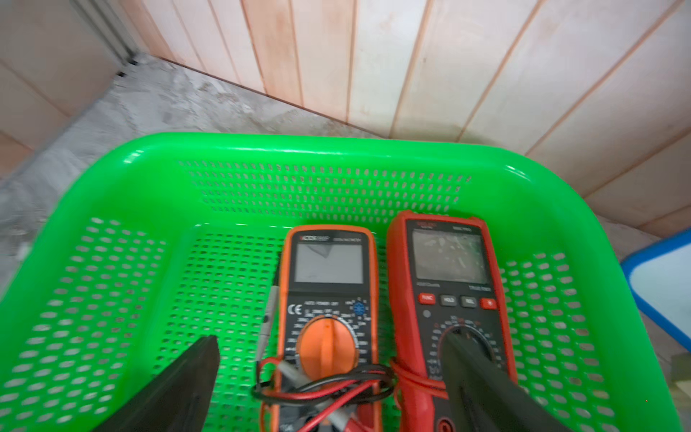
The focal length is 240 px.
Prompt: Does nudging the orange multimeter near (x=329, y=292) on its left side, as the camera sees it, move it closer or farther, relative to the red multimeter near (x=448, y=269)?
Response: Closer

Prompt: Were the wrist camera rolled upside down about its lens axis, would the red multimeter near (x=448, y=269) show up to the left or right of the orange multimeter near (x=329, y=292)?
Response: Left

